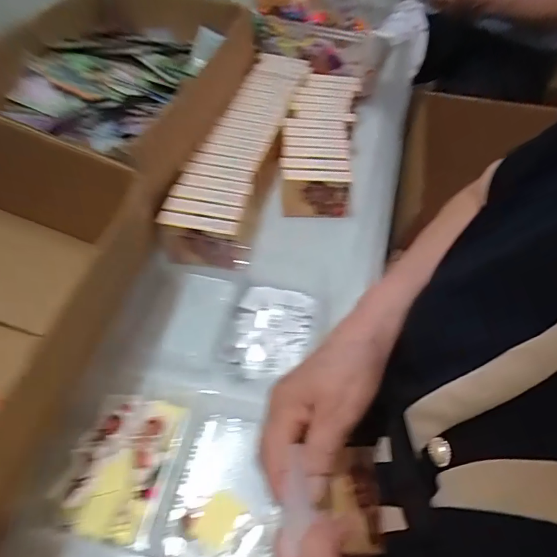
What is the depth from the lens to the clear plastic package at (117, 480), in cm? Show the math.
Edge pixels: (141, 396), (94, 539)
True size across the view ≈ 13.4 cm
Size in pixels = √((141 − 94)² + (539 − 396)²) = 151 px
Focal length ≈ 410 px
Distance = focal length × true size ÷ size in pixels = 410 × 13.4 ÷ 151 = 36.4 cm
